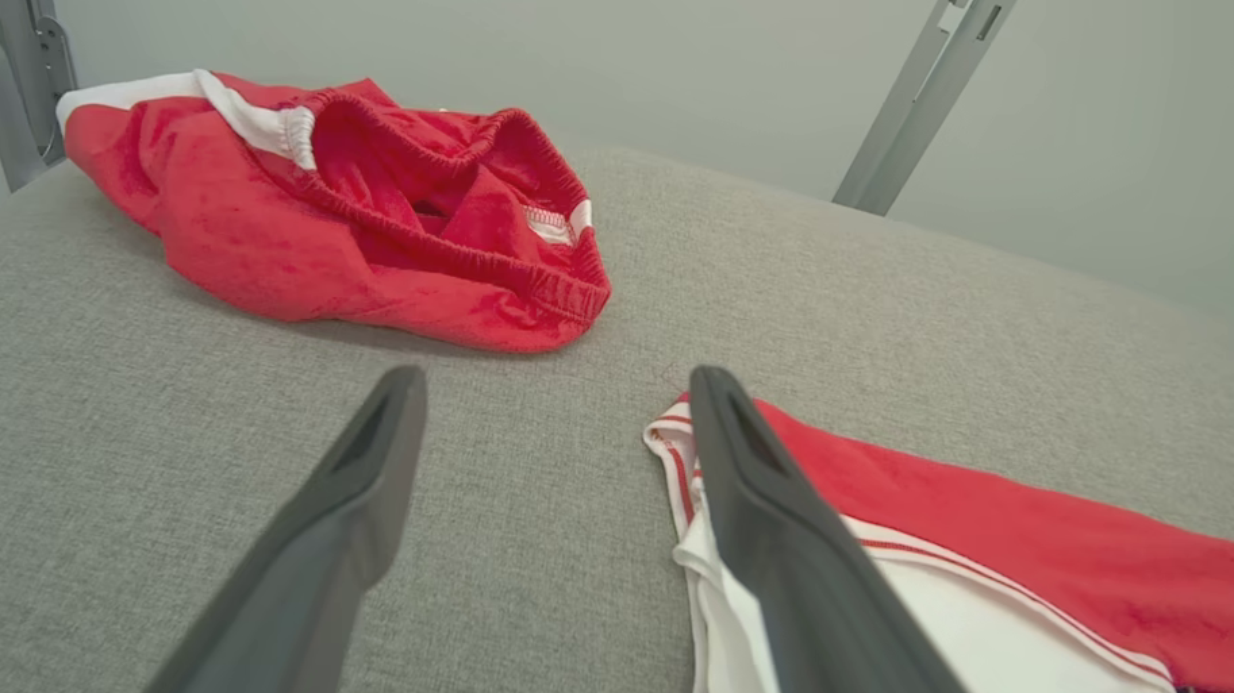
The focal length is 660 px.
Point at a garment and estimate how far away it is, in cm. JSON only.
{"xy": [341, 206], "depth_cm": 26.5}
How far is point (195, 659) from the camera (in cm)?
6.1
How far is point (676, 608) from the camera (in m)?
0.215
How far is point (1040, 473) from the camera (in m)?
0.290
